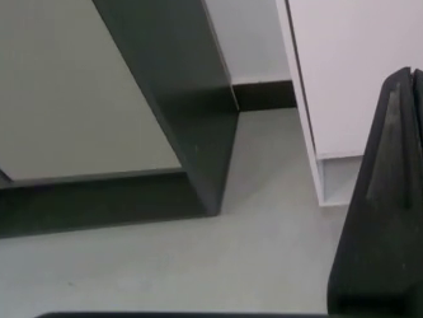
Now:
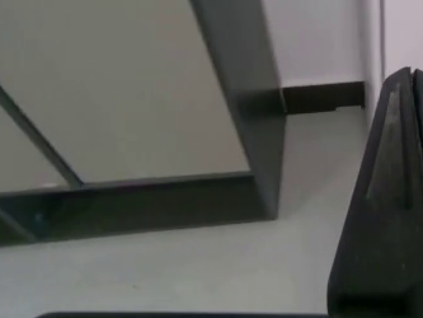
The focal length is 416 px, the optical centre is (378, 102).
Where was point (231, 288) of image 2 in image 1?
[166, 283]
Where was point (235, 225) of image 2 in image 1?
[176, 222]
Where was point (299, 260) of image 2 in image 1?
[235, 255]
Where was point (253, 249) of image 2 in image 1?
[191, 246]
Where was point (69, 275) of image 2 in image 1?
[5, 272]
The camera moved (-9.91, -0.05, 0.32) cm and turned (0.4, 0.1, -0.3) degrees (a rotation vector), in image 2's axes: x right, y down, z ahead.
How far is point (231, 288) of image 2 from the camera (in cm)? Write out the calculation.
In image 1: (166, 283)
Lens distortion: small
With the camera's turn undone = (166, 283) rotated by (-0.4, -0.1, 0.3) degrees = (163, 286)
Parallax in x = 163 − 231 = -68 px
Pixels from centre = 163 − 378 = -215 px
Depth = (focal length × move right − pixels from centre × move ahead) / parallax = (416 × (-9.91) − (-215) × 0.32) / (-68) = (-4122.56 − (-68.8)) / (-68) = -4053.76 / (-68) = 59.6 cm
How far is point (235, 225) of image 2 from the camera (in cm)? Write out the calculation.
In image 1: (176, 222)
Lens distortion: small
With the camera's turn undone = (176, 222) rotated by (-0.4, -0.1, 0.3) degrees = (174, 224)
Parallax in x = 174 − 235 = -61 px
Pixels from centre = 174 − 378 = -204 px
Depth = (focal length × move right − pixels from centre × move ahead) / parallax = (416 × (-9.91) − (-204) × 0.32) / (-61) = (-4122.56 − (-65.28)) / (-61) = -4057.28 / (-61) = 66.5 cm
